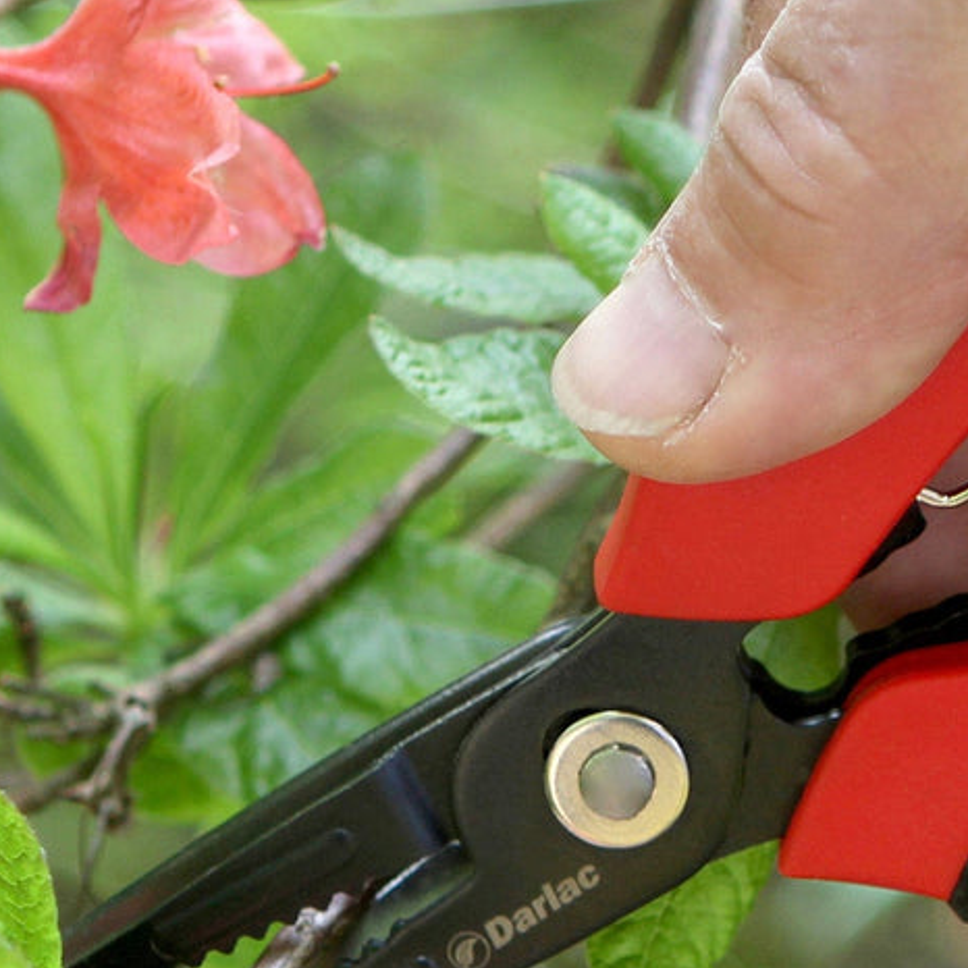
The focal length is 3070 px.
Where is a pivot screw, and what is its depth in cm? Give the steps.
Pixel: (615, 780)
Endpoints: (545, 767), (686, 792)
Size in pixels = √((686 − 545)² + (792 − 767)²) = 143 px
True size ≈ 1.2 cm
Distance from the camera = focal length × true size ÷ size in pixels = 3070 × 1.2 ÷ 143 = 25.8 cm
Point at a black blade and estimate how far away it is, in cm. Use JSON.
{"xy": [468, 840], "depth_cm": 26.6}
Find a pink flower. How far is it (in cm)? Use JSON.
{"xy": [158, 111], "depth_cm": 26.7}
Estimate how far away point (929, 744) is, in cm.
27.0
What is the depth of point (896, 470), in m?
0.255
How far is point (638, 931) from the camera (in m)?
0.272
